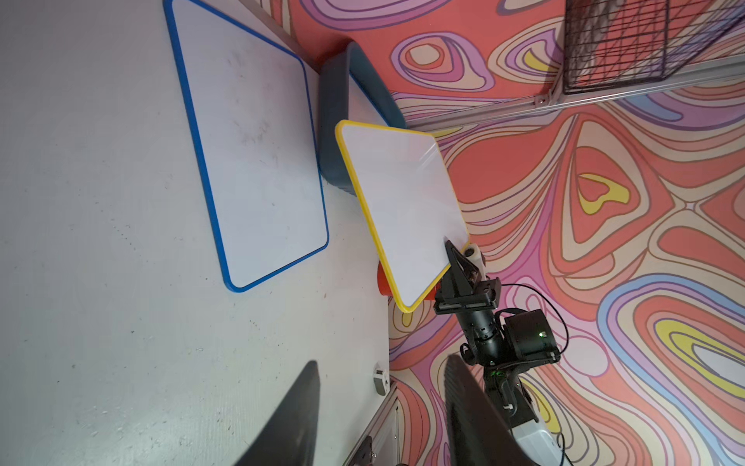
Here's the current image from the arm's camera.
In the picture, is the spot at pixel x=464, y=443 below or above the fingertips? Below
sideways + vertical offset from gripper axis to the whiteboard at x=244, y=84 Left: 0.163 m, then up: 0.092 m
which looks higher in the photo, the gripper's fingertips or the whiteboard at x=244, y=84 The whiteboard at x=244, y=84
